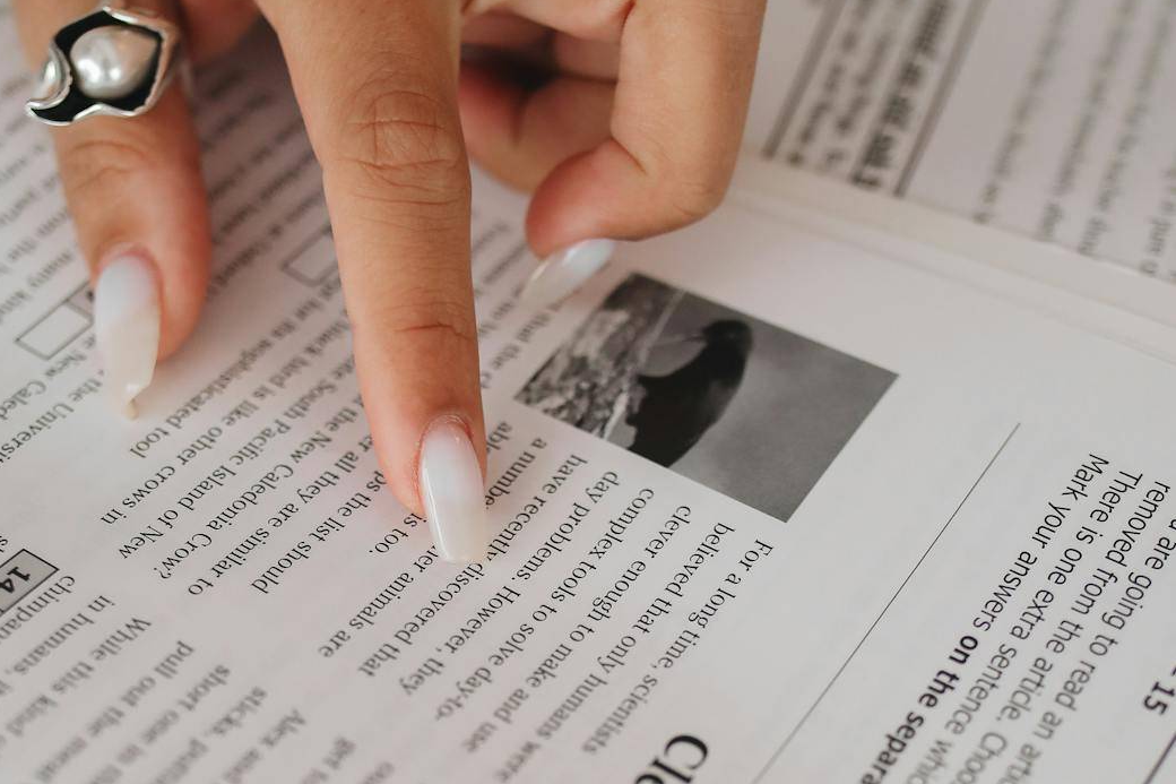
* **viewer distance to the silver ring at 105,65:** 10.2 inches.
